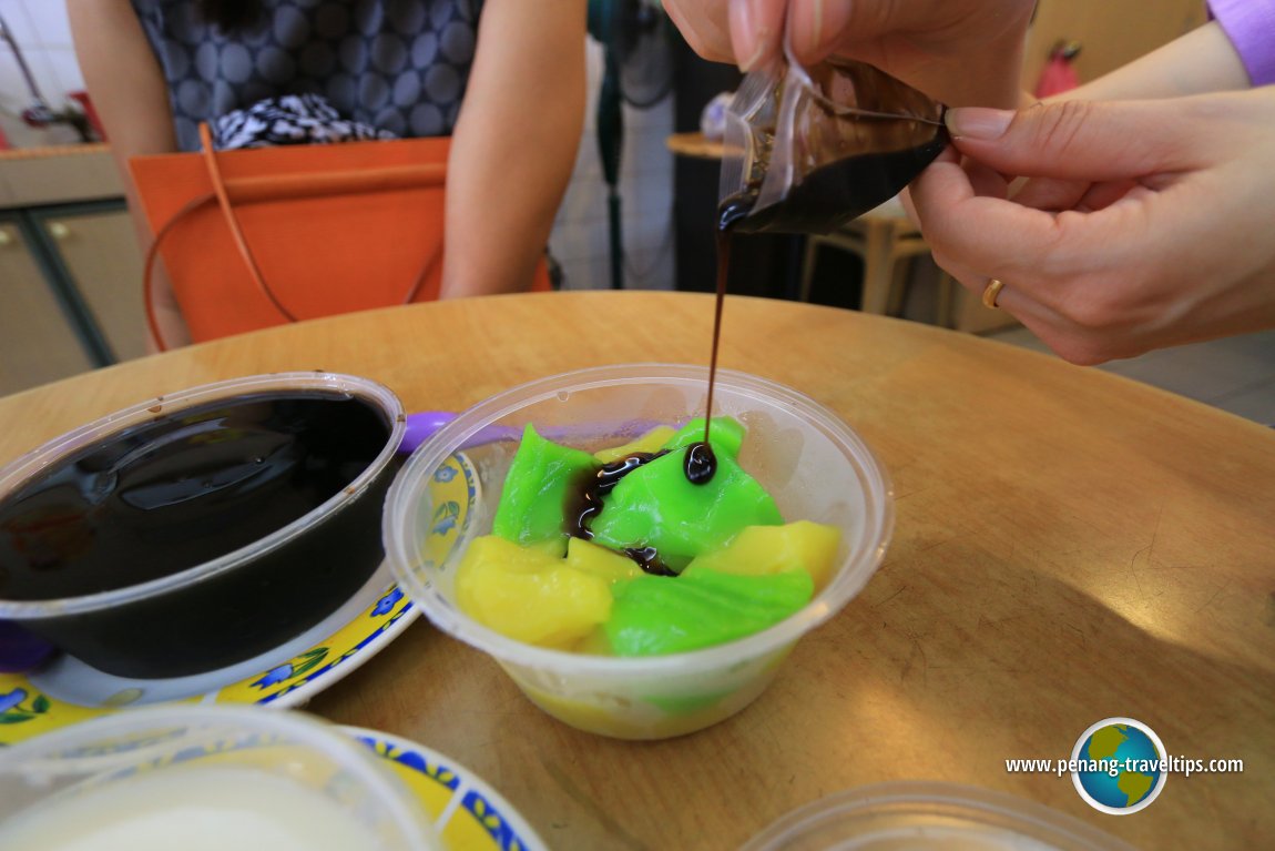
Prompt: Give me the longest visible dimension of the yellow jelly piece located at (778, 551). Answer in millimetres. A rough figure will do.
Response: 32

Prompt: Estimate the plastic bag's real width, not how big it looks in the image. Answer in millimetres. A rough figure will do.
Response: 43

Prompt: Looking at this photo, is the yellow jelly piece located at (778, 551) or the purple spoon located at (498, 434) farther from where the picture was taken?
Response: purple spoon

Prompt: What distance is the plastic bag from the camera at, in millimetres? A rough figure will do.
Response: 190

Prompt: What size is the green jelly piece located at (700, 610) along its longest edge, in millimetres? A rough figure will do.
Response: 40

